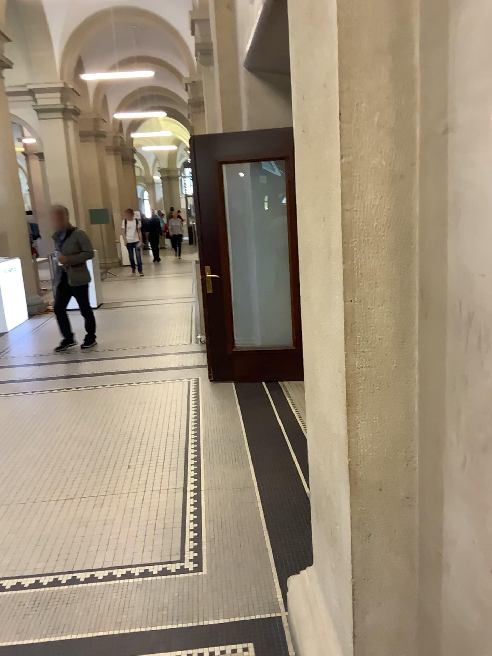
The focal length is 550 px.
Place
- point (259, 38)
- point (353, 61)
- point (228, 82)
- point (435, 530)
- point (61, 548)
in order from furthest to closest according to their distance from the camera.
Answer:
point (228, 82) → point (259, 38) → point (61, 548) → point (435, 530) → point (353, 61)

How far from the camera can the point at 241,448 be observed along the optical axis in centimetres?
359

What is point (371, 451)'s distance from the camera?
4.35 ft

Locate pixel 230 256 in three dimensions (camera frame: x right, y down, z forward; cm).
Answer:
(-15, -63, 494)

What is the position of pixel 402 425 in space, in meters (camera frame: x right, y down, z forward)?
(0.38, 0.24, 1.33)

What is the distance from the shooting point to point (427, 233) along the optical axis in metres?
1.15

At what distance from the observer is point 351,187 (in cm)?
120

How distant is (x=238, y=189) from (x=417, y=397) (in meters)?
3.91

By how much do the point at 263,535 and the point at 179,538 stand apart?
1.35 ft

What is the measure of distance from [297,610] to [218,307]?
3.21 meters

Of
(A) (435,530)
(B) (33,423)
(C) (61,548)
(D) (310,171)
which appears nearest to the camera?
(A) (435,530)

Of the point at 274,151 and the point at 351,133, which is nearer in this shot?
the point at 351,133

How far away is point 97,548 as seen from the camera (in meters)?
2.60

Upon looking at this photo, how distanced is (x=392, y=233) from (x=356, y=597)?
3.05ft

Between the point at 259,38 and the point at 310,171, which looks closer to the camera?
the point at 310,171

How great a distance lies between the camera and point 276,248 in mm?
4852

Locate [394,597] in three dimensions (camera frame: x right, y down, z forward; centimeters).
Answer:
(38, 70, 142)

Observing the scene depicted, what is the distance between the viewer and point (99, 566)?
2.47 meters

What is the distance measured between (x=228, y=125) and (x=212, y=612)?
3.96m

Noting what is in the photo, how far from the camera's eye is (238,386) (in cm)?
484

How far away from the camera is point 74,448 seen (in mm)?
3744

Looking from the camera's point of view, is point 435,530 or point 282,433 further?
point 282,433

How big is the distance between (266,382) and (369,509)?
3583mm
